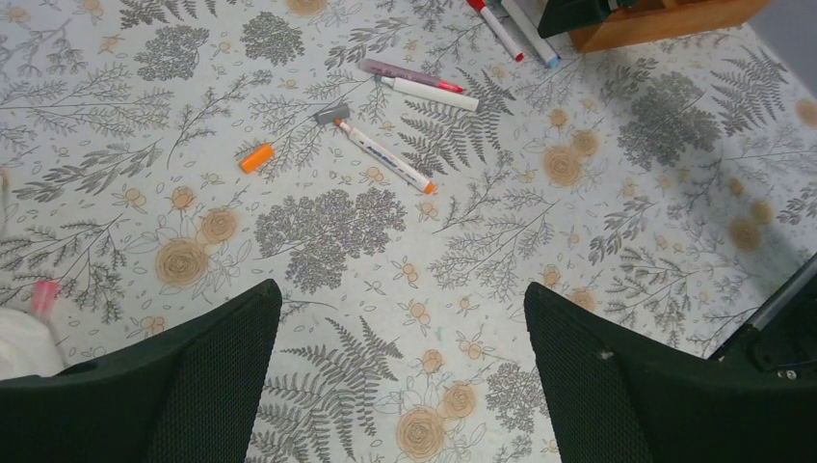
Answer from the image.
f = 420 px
The left/right displacement of the orange cap at pixel <262, 153> relative to the tool tip is 13 centimeters to the left.
From the fingertips, the distance to the small pink cap at pixel <43, 296> comes to 31 centimeters.
The forward offset of the orange cap at pixel <262, 153> from the gripper's fingertips along the approach axis is 21 centimeters.
